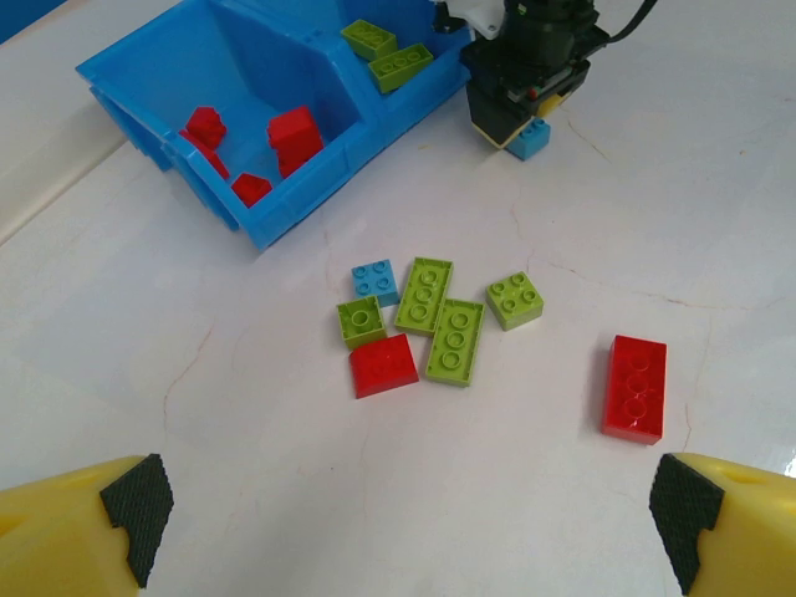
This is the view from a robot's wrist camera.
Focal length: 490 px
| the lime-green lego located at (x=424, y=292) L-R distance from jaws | 17 mm to the right |
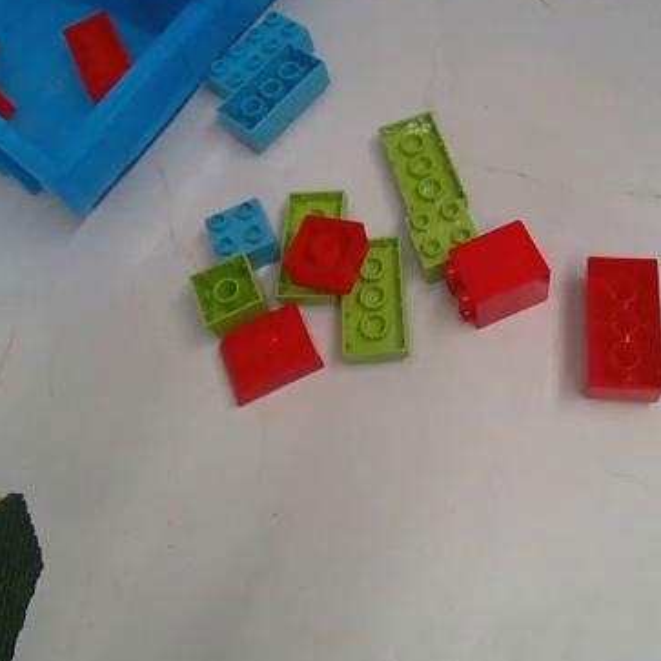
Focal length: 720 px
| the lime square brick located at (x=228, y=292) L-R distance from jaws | 78 mm to the left |
